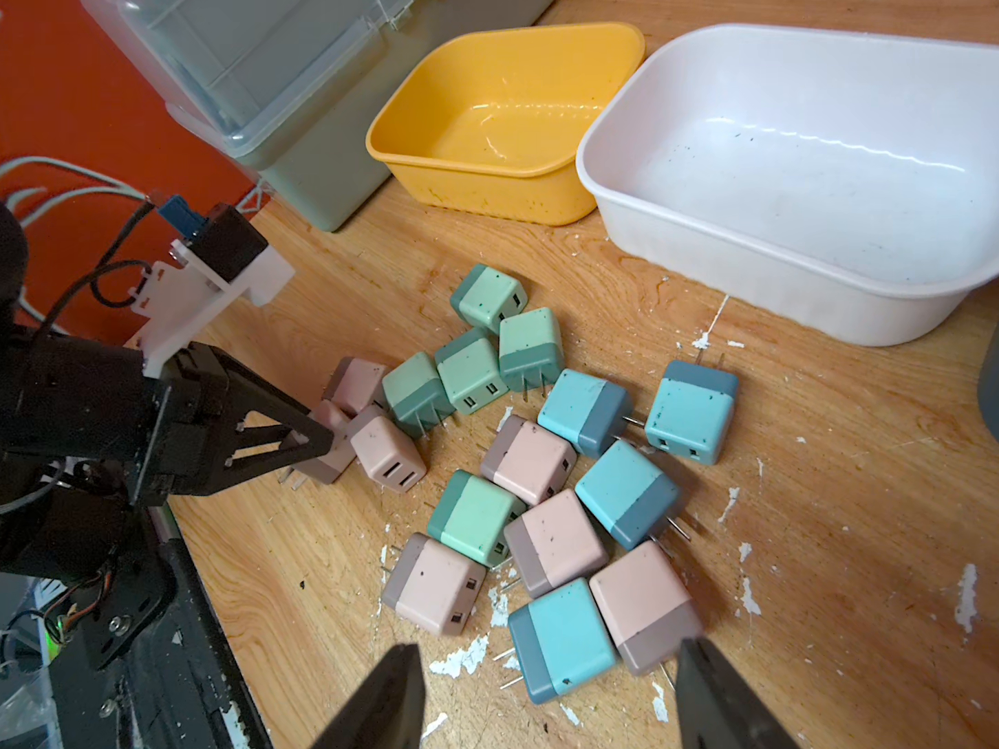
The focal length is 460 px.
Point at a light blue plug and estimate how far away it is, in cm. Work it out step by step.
Pixel: (564, 637)
Edges: (519, 659), (604, 622)
Size in pixels = √((604 - 519)² + (659 - 622)²) = 93 px
Physical size ≈ 4.7 cm
Distance from the camera = focal length · physical size / size in pixels = 460 · 4.7 / 93 = 23.2 cm
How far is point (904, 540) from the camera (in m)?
0.219
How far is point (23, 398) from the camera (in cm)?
21.0
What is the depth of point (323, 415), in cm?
34.5
